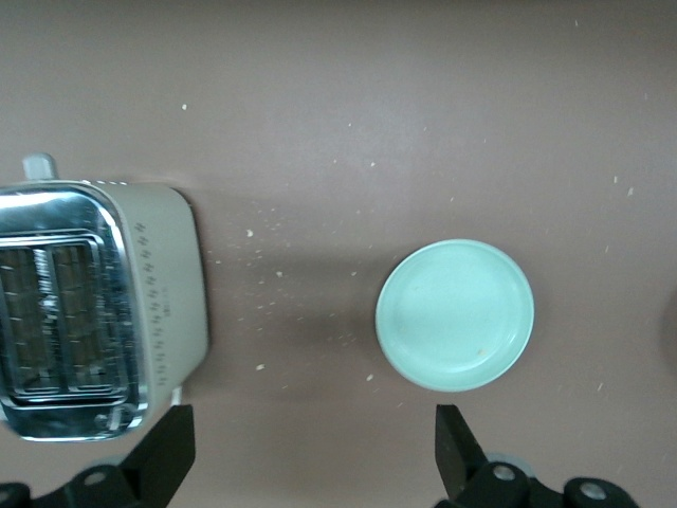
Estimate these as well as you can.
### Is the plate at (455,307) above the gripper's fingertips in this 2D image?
yes

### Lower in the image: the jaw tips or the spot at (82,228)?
the jaw tips

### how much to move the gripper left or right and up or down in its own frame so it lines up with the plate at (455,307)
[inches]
right 6.2 inches and down 1.4 inches

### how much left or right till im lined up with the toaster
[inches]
left 8.1 inches

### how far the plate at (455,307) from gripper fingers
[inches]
16.0 inches

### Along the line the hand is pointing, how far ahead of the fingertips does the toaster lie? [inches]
8.0 inches

